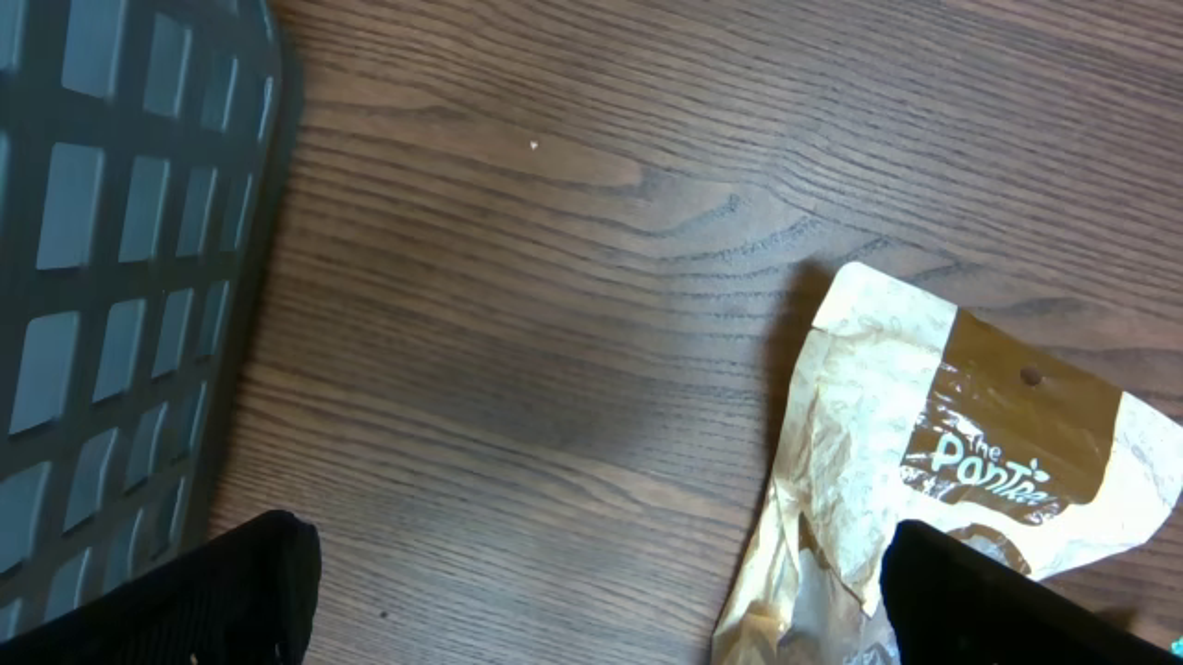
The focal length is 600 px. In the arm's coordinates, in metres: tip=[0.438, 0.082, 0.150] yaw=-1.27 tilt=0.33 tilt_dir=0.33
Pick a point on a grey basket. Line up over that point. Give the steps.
Grey basket: pixel (145, 93)
Going straight down, the gripper lands at: (594, 368)
Gap right in the image ≈ -0.104 m
Gap up in the image ≈ 0.081 m
Image right, in the arm's axes = (cos(yaw), sin(yaw)) = (cos(-1.27), sin(-1.27)) = (0.296, -0.955)
Image up, in the arm's axes = (-sin(yaw), cos(yaw)) = (0.955, 0.296)
Move = gap right · image right + gap up · image up = -0.104 · (0.296, -0.955) + 0.081 · (0.955, 0.296) = (0.047, 0.123) m
New position = tip + move = (0.438, 0.082) + (0.047, 0.123) = (0.485, 0.205) m
Length of the move = √(0.047² + 0.123²) = 0.132 m
Lined up before moving (within 0.02 m)? 0.132 ≥ 0.02, so no
